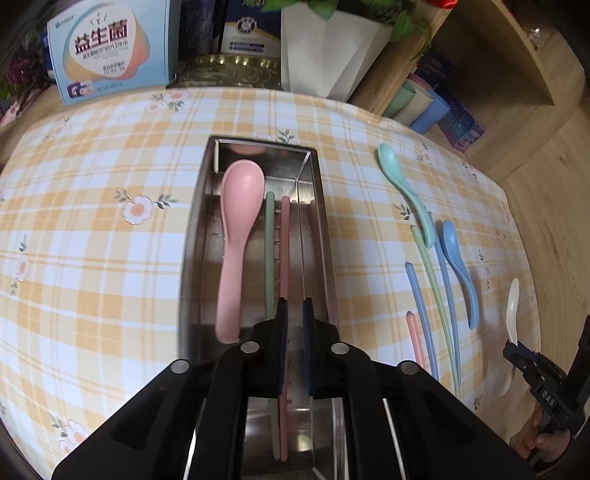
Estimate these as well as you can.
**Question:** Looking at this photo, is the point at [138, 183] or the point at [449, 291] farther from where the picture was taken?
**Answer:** the point at [449, 291]

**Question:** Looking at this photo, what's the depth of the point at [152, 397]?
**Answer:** 4.8 centimeters

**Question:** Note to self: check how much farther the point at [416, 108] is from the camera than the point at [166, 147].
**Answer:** 14.6 centimeters

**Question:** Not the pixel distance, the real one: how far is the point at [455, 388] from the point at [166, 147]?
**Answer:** 42.6 centimeters

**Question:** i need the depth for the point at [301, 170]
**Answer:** 20.5 centimeters

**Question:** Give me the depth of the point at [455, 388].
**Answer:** 17.5 centimeters

